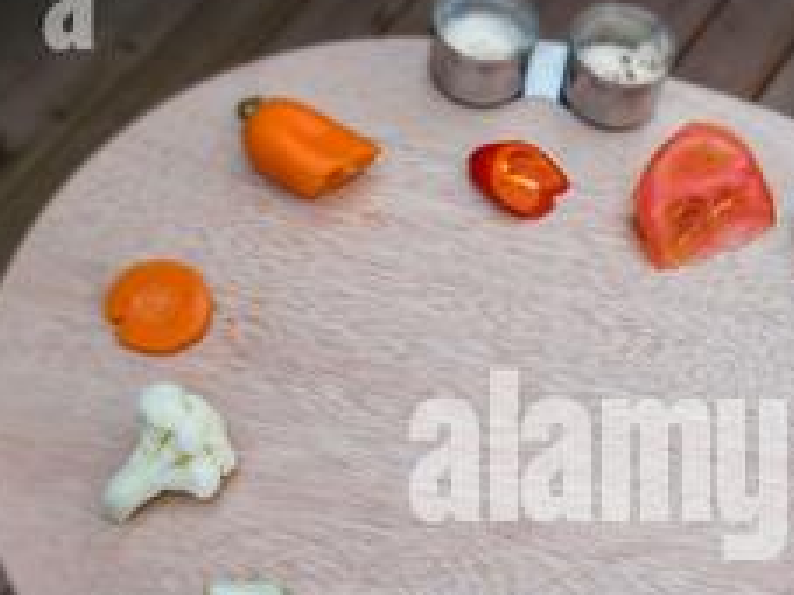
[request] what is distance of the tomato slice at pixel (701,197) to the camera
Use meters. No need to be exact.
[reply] 0.76 m from the camera.
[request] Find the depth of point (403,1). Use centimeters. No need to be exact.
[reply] 109 cm from the camera.
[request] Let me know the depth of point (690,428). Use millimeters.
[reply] Its depth is about 731 mm.
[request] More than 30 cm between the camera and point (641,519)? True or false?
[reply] True.
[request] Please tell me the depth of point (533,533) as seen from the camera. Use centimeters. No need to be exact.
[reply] The camera is 71 cm from point (533,533).
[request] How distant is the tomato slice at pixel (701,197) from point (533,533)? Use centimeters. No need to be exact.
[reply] Close to 13 cm.
